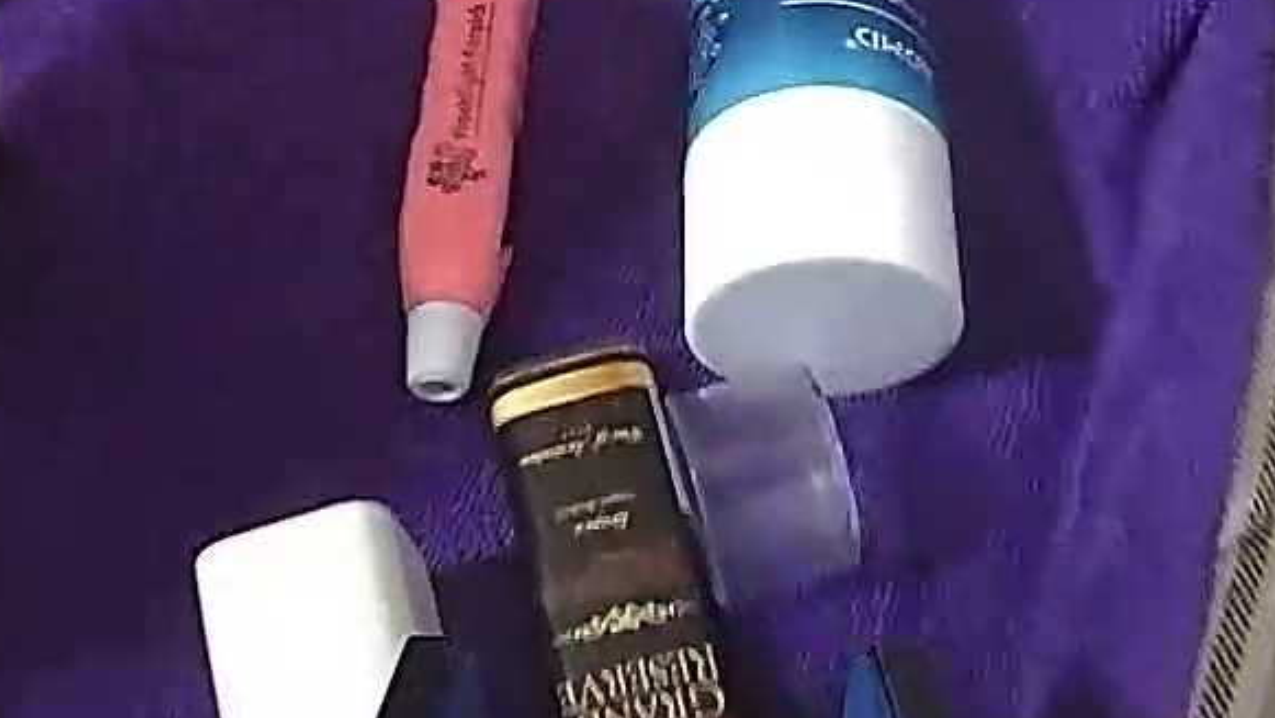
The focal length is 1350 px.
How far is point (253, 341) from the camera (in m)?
0.204
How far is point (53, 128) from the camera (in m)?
0.235
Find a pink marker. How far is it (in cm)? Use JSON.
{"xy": [464, 141], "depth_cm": 20.3}
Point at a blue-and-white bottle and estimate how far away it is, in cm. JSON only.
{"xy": [826, 117], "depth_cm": 16.9}
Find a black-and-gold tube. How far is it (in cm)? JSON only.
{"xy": [637, 624], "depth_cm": 16.4}
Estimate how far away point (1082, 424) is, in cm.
17.7
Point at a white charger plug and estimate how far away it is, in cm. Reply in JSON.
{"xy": [310, 624], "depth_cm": 15.1}
